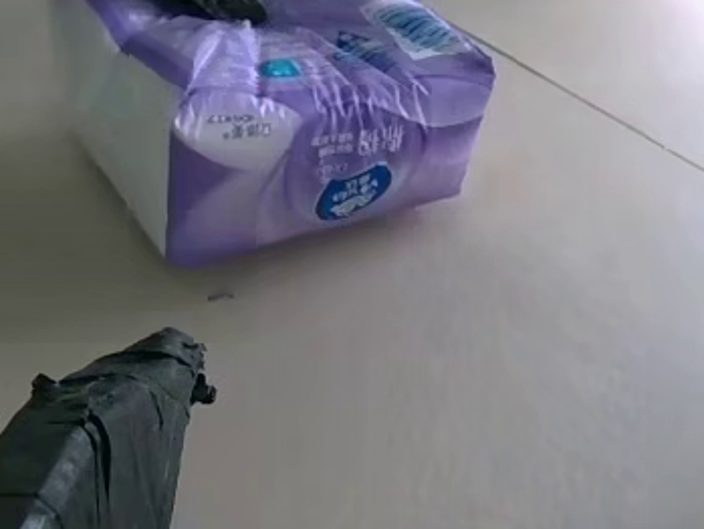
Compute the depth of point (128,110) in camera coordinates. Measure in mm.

235 mm

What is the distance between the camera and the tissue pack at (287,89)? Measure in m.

0.231 m

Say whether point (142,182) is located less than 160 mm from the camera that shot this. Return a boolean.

false

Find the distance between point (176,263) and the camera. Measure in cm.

24.1 cm

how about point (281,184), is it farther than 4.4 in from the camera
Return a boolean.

true

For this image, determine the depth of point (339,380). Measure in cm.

23.4 cm

